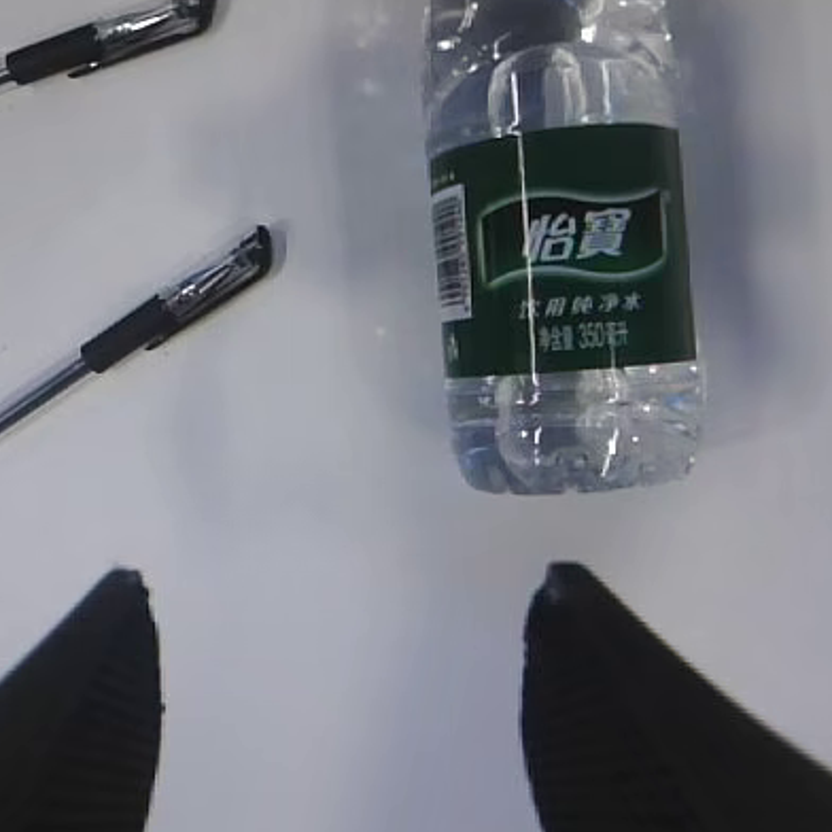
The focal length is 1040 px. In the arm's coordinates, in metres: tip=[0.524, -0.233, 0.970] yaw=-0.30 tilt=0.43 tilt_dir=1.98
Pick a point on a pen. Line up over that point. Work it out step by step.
Pen: at (166, 313)
Going straight down, the gripper lands at: (478, 436)
Offset right in the picture ≈ -0.098 m
Offset up in the picture ≈ 0.026 m
Picture right, in the arm's axes = (cos(yaw), sin(yaw)) = (cos(-0.30), sin(-0.30)) = (0.955, -0.296)
Picture up, in the arm's axes = (-sin(yaw), cos(yaw)) = (0.296, 0.955)
Move = offset right * picture right + offset up * picture up = -0.098 * (0.955, -0.296) + 0.026 * (0.296, 0.955) = (-0.086, 0.054) m
Goal = tip + move = (0.524, -0.233) + (-0.086, 0.054) = (0.438, -0.179) m
Distance to move = sqrt((-0.086)^2 + 0.054^2) = 0.102 m
Lined up to begin with (within 0.02 m)? 0.102 >= 0.02, so no
